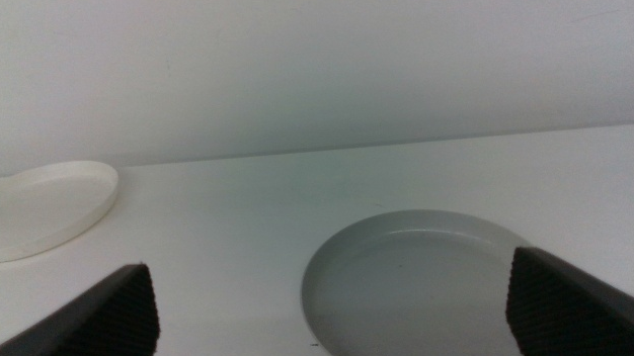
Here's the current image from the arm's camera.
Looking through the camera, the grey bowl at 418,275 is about 37.3 cm away.
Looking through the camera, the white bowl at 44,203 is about 53.6 cm away.
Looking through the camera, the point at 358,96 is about 61.9 cm away.
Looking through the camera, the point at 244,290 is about 37.5 cm away.
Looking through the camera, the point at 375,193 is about 49.5 cm away.
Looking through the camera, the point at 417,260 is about 38.8 cm away.
